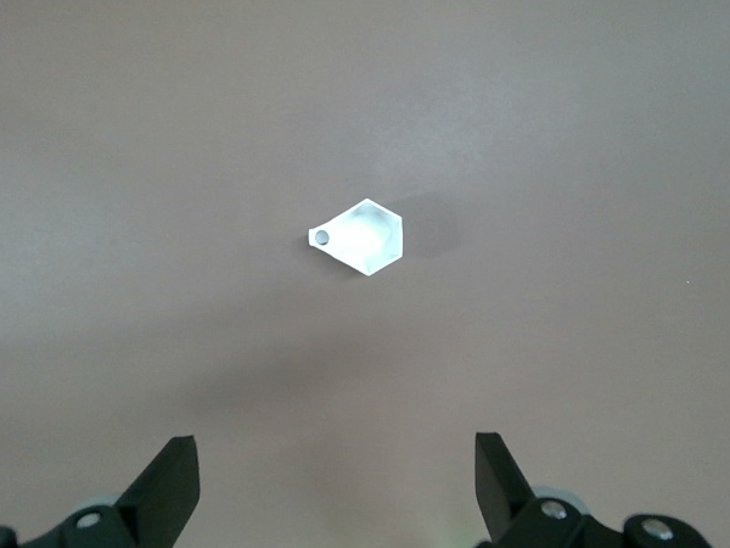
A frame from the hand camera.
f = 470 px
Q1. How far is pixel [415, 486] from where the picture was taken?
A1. 68.1 centimetres.

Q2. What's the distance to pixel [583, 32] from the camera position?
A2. 58.2 centimetres.

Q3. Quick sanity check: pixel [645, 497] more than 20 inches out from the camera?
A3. Yes.

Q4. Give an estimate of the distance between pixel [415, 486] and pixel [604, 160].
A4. 51.9 centimetres.

